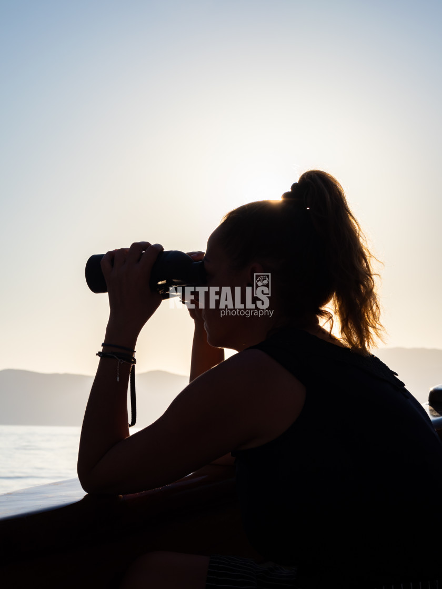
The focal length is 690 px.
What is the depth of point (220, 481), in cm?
101.8
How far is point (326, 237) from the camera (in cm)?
95.6
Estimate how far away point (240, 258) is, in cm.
96.8
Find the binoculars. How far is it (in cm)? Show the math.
Pixel: (159, 273)
Opposite edges: (86, 275), (204, 271)
Size in the image = sqrt((204 - 86)^2 + (275 - 271)^2) = 118 px
Physical size: about 17.0 cm
Distance = focal length * physical size / size in the image = 690 * 17.0 / 118 = 99.4 cm
